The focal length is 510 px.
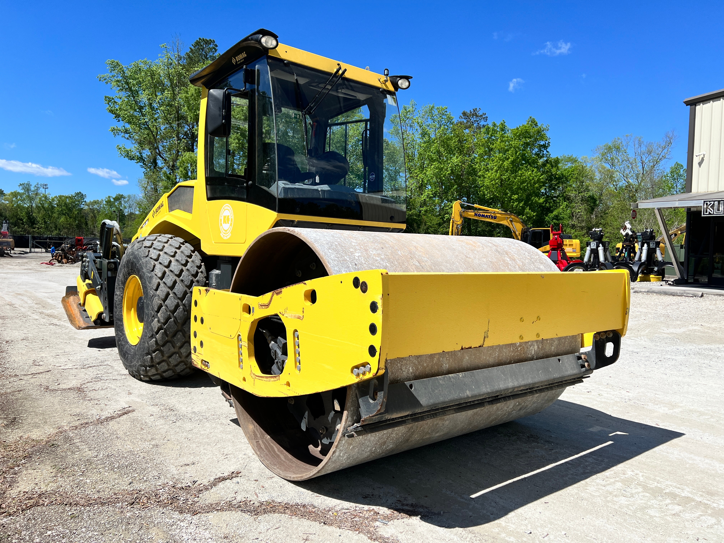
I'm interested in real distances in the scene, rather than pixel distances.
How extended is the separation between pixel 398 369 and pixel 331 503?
2.69 ft

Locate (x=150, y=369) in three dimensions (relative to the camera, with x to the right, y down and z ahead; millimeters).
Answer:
(-1917, 888, 4660)

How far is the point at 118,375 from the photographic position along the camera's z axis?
5.25m

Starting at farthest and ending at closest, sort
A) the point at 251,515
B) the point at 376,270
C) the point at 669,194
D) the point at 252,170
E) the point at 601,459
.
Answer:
the point at 669,194 > the point at 252,170 > the point at 601,459 > the point at 251,515 > the point at 376,270

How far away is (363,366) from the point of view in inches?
85.0

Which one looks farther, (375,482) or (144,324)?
(144,324)

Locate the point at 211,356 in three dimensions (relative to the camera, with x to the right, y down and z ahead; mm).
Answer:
(-994, 560, 3398)

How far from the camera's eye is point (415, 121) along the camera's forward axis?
40844 mm

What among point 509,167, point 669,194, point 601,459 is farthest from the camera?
point 669,194

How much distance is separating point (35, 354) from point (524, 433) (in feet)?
18.4

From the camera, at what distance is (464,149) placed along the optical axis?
1829 inches

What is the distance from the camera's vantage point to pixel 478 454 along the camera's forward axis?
338cm

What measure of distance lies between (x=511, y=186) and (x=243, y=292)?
41886 mm

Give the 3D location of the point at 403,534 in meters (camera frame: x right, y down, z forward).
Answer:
(0.19, 1.22, 2.38)

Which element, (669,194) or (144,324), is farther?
(669,194)

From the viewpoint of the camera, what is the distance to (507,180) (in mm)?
42438

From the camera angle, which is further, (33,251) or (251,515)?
(33,251)

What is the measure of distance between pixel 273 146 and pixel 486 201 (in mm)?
41909

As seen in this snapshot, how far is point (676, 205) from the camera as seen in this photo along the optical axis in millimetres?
16250

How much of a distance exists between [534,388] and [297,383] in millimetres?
1434

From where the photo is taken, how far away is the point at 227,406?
430 cm

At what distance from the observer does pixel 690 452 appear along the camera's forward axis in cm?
348

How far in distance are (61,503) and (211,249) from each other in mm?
2362
